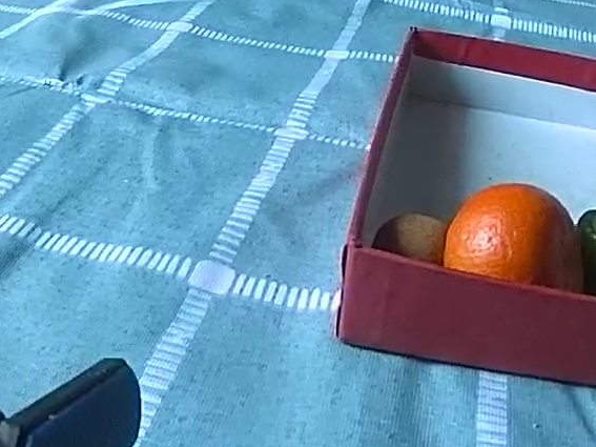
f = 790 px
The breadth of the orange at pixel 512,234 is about 3.6 cm.
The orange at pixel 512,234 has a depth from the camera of 20.4 cm.
